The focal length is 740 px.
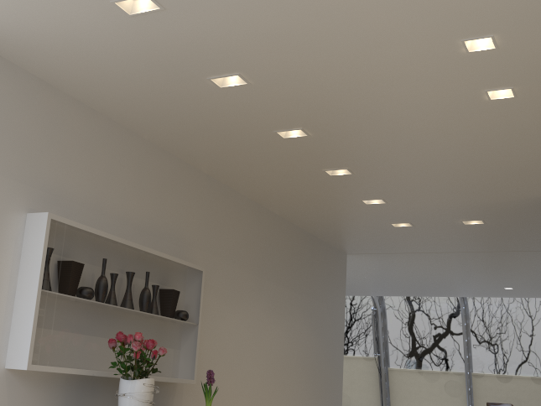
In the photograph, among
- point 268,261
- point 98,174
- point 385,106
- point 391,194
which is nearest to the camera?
point 385,106

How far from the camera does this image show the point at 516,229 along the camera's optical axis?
782 cm

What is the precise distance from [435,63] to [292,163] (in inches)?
82.1

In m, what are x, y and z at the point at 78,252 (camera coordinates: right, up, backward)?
(-1.20, -0.31, -4.58)

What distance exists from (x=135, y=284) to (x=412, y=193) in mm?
2779

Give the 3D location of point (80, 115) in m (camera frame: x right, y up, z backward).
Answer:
(-1.28, 0.59, -4.94)

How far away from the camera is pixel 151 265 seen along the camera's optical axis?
210 inches

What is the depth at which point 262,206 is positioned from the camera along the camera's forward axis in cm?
749

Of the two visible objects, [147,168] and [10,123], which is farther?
[147,168]

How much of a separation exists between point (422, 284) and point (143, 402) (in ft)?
26.2

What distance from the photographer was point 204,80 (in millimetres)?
4491

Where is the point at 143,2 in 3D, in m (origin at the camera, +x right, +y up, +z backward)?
(-0.63, 0.98, -3.61)

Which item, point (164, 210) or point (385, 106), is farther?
point (164, 210)

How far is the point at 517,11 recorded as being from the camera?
11.7 ft

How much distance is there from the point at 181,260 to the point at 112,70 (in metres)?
1.81

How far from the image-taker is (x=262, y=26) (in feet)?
12.4

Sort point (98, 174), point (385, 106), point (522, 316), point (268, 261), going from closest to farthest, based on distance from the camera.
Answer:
point (385, 106) → point (98, 174) → point (268, 261) → point (522, 316)

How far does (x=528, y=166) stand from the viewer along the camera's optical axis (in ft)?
19.0

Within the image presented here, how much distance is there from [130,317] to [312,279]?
3830mm

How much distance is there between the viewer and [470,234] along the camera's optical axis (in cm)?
816

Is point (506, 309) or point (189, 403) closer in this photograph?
point (189, 403)

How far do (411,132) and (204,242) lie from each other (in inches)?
82.8

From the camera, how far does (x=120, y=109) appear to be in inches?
199
